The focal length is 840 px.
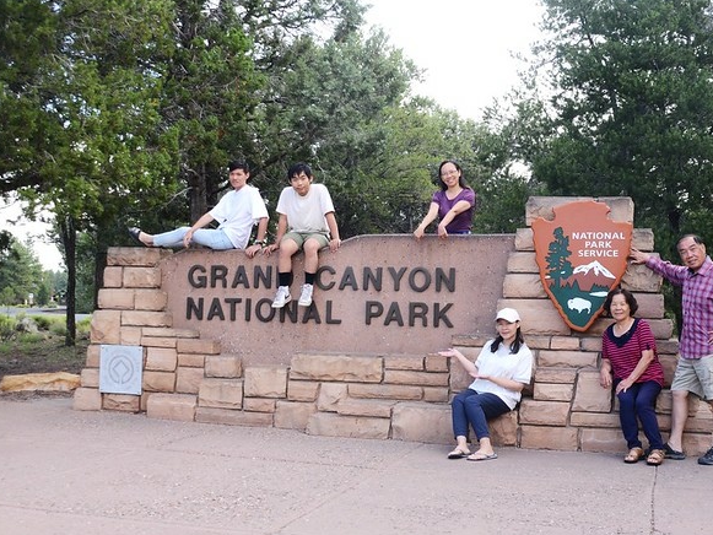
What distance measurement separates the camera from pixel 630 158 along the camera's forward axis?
42.5ft

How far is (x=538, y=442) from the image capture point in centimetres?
705

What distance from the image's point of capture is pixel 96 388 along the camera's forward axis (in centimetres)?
914

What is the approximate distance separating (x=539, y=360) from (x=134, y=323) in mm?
4348

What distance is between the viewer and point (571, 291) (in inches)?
292

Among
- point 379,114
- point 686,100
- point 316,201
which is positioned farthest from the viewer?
point 379,114

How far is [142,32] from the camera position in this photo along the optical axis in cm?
1279

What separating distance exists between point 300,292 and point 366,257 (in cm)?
79

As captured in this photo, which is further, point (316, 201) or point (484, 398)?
point (316, 201)

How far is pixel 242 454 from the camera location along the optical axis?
683cm

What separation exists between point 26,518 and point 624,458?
4.36m

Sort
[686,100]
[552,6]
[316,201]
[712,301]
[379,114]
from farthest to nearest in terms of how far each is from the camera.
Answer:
[379,114]
[552,6]
[686,100]
[316,201]
[712,301]

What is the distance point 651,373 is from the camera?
6.63m

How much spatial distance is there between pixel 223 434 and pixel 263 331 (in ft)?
4.62

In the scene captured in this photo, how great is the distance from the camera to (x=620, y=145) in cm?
1285

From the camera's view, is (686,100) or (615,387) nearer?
(615,387)

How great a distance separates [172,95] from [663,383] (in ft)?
38.7

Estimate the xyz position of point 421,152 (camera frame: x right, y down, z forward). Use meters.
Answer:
(2.05, -3.62, 26.48)

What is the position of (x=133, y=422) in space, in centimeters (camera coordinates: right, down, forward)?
(-219, 153, 842)

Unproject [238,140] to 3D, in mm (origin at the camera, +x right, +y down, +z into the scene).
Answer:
(-2453, -2653, 17729)

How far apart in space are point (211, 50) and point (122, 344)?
850 cm

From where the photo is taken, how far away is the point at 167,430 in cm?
800

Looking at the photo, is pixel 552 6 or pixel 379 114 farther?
pixel 379 114
